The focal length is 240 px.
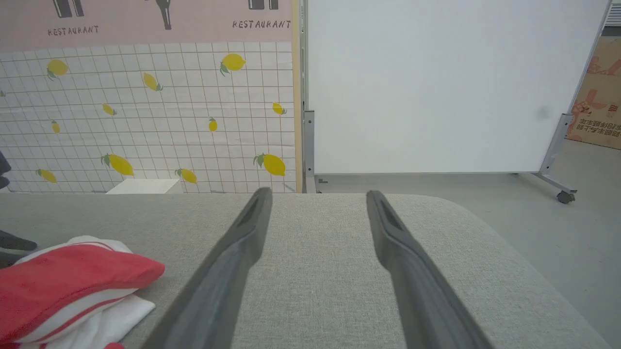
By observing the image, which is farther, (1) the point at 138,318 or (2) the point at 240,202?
(2) the point at 240,202

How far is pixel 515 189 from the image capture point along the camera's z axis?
1141 millimetres

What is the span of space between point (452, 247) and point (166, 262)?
0.34 m

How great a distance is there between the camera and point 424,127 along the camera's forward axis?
3.457 feet

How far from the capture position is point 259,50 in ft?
2.45

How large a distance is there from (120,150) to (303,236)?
3.081ft

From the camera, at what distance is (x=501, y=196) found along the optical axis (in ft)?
3.60

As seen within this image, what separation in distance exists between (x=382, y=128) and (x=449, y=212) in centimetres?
73.5

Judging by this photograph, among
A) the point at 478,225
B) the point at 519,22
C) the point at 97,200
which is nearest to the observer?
the point at 478,225

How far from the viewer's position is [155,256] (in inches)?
10.52

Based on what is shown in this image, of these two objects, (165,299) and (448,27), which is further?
(448,27)

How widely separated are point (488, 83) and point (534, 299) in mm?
1038

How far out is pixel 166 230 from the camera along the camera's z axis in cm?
31.2

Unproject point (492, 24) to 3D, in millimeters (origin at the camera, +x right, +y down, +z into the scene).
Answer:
(701, -571, 878)

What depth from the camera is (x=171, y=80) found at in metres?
0.78

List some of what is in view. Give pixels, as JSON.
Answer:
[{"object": "cardboard box", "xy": [598, 96]}]

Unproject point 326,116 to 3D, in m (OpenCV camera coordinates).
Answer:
(0.078, -0.248, 1.031)

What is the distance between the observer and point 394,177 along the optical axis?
1.23 meters
